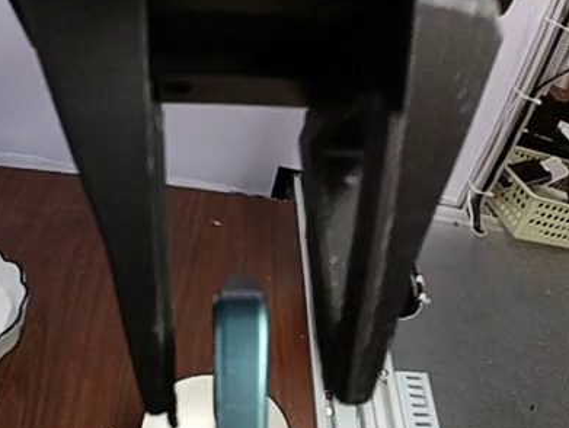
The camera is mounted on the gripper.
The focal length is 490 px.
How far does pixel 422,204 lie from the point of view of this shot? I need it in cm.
~8.2 centimeters

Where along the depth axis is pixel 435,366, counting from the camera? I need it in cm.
~50.5 centimeters

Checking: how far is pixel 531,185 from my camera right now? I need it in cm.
~79.8 centimeters

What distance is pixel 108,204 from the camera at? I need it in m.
~0.070 meters

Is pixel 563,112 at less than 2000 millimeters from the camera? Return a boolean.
true

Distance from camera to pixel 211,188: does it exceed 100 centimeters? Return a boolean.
false

